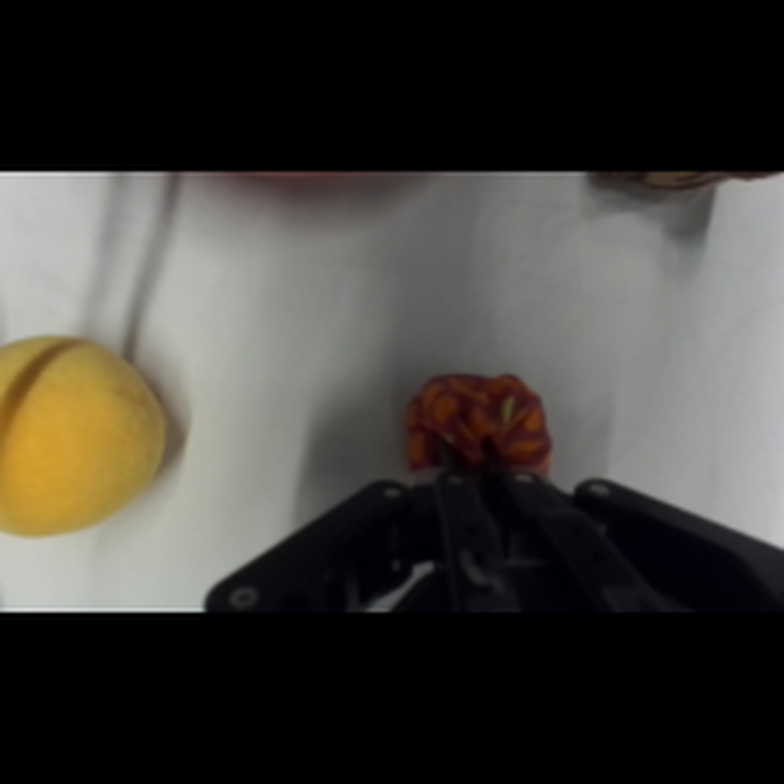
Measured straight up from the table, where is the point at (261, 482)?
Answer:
0.000 meters
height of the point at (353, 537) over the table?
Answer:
0.091 meters
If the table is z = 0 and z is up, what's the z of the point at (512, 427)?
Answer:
0.044 meters
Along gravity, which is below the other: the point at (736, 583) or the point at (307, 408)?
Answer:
The point at (307, 408)
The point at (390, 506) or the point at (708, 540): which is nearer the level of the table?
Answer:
The point at (390, 506)
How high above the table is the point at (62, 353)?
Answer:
0.043 meters
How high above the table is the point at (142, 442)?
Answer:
0.036 meters
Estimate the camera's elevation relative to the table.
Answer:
0.187 meters
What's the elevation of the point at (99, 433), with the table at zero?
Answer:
0.049 meters
